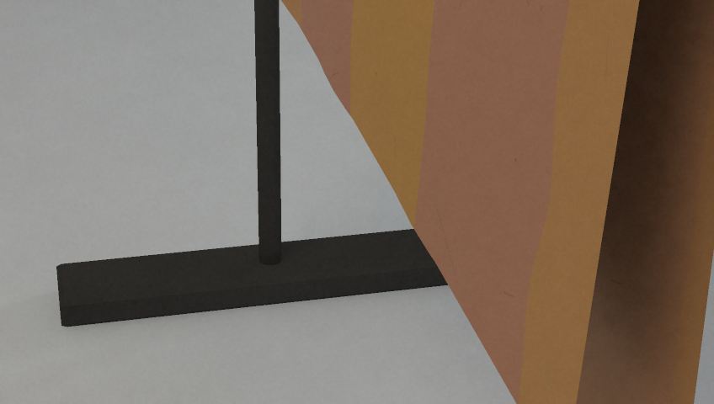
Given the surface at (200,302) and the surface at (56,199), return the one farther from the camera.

The surface at (56,199) lies farther out.

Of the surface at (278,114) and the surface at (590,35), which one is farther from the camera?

The surface at (278,114), I'd say.

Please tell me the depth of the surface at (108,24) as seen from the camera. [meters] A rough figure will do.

Depth: 0.78 m.

